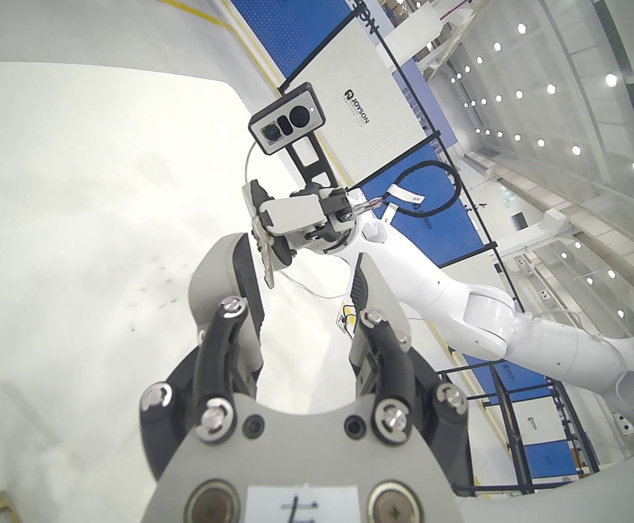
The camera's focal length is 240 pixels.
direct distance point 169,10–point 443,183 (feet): 9.4
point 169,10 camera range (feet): 5.1
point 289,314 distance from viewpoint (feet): 1.5
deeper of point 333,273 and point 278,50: point 278,50
